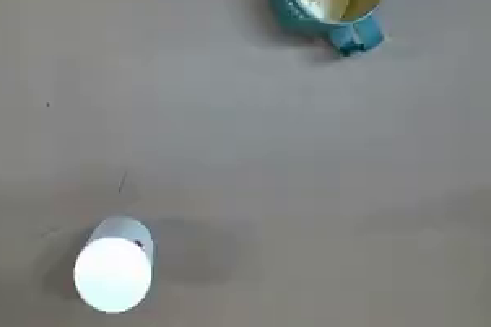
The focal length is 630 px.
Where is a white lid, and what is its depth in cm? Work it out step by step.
Position in the image: (112, 269)
Edge pixels: (75, 275), (150, 275)
Size in the image = 150 - 75 = 75 px
True size ~ 5.6 cm
Depth = focal length * true size / size in the image = 630 * 5.6 / 75 = 47.0 cm
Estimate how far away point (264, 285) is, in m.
0.587
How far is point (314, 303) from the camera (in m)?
0.589
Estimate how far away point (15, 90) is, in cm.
56.9
